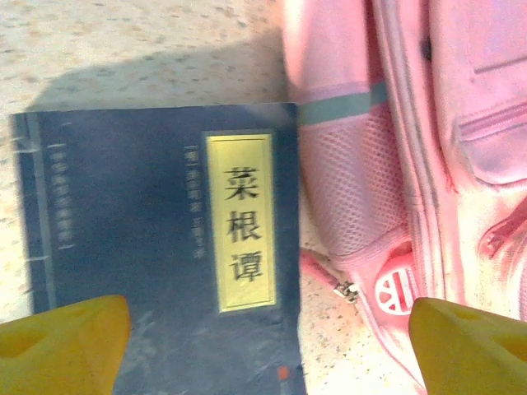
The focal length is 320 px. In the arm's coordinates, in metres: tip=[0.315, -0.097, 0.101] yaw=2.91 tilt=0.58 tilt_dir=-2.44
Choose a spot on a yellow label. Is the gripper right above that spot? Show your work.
Yellow label: pixel (240, 222)
Where the gripper would land: (215, 261)
Gap right in the image: about 0.012 m
Gap up in the image: about 0.020 m
Image right, in the arm's axes = (cos(yaw), sin(yaw)) = (cos(2.91), sin(2.91)) = (-0.973, 0.230)
Image up, in the arm's axes = (-sin(yaw), cos(yaw)) = (-0.230, -0.973)
Move = gap right * image right + gap up * image up = 0.012 * (-0.973, 0.230) + 0.020 * (-0.230, -0.973) = (-0.016, -0.017) m
New position = tip + move = (0.315, -0.097) + (-0.016, -0.017) = (0.299, -0.114) m
Distance to move = sqrt((-0.016)^2 + (-0.017)^2) = 0.023 m
Lined up (within 0.02 m)? 0.023 >= 0.02, so no
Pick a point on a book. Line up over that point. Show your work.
Book: pixel (156, 247)
Where the gripper would land: (215, 261)
Gap right in the image: about -0.028 m
Gap up in the image: about 0.009 m
Image right, in the arm's axes = (cos(yaw), sin(yaw)) = (cos(2.91), sin(2.91)) = (-0.973, 0.230)
Image up, in the arm's axes = (-sin(yaw), cos(yaw)) = (-0.230, -0.973)
Move = gap right * image right + gap up * image up = -0.028 * (-0.973, 0.230) + 0.009 * (-0.230, -0.973) = (0.025, -0.015) m
New position = tip + move = (0.315, -0.097) + (0.025, -0.015) = (0.340, -0.112) m
Distance to move = sqrt(0.025^2 + (-0.015)^2) = 0.029 m
Lined up to begin with (within 0.02 m)? 0.029 >= 0.02, so no
